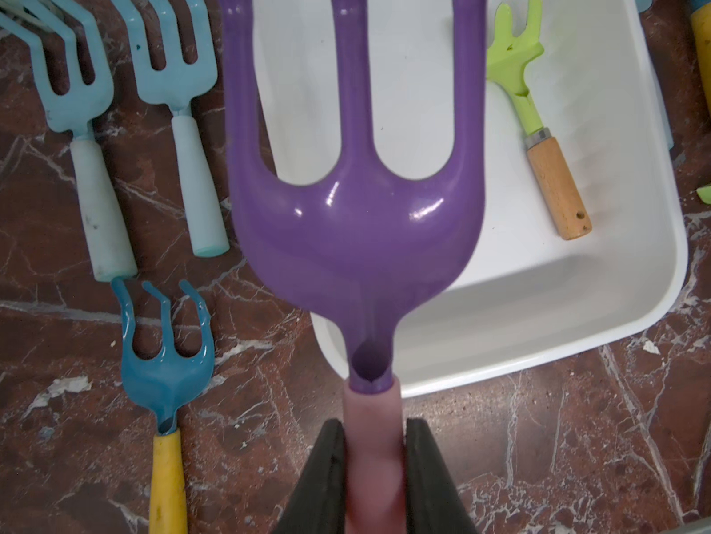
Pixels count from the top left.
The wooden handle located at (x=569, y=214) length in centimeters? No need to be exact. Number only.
8

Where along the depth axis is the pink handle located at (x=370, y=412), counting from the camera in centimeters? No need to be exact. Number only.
8

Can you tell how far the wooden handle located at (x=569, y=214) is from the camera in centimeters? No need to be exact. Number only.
24

